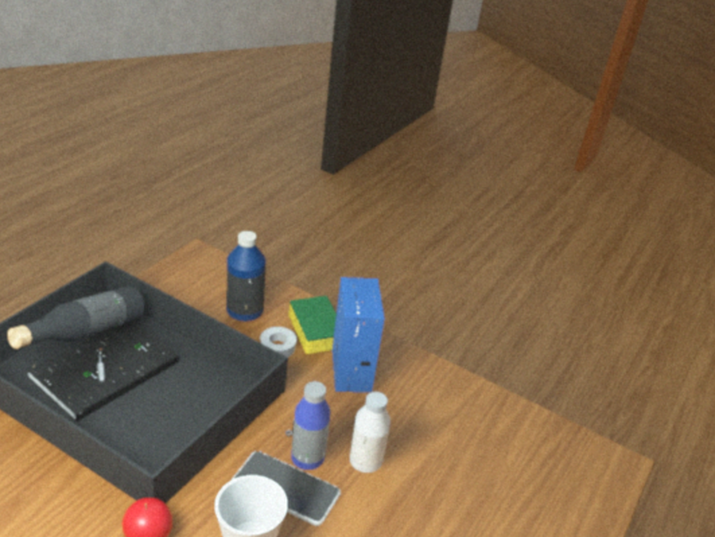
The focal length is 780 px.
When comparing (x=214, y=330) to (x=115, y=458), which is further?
(x=214, y=330)

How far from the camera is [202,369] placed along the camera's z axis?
1294mm

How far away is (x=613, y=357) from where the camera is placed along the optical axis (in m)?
2.418

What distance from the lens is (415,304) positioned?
2524 millimetres

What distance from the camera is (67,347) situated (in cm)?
130.0

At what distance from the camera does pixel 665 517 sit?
1933mm

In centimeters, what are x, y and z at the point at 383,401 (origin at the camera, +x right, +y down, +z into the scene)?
(3.6, 19.0, 110.2)

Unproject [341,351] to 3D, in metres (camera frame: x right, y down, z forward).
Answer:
(-0.026, 0.133, 1.237)

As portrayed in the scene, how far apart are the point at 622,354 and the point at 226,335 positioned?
5.131 feet

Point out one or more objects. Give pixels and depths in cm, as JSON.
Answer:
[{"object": "bottle", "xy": [370, 434], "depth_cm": 111.0}, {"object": "sponge", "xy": [314, 322], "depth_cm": 137.3}, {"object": "book", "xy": [121, 369], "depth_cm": 125.1}]

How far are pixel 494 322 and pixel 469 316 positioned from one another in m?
0.083

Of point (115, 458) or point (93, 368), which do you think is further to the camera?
point (93, 368)

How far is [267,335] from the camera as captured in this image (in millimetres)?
1355

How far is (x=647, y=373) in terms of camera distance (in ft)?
7.787

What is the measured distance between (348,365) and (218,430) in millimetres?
239

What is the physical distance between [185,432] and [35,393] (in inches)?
9.72

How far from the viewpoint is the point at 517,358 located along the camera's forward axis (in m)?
2.363

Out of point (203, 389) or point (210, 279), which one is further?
point (210, 279)
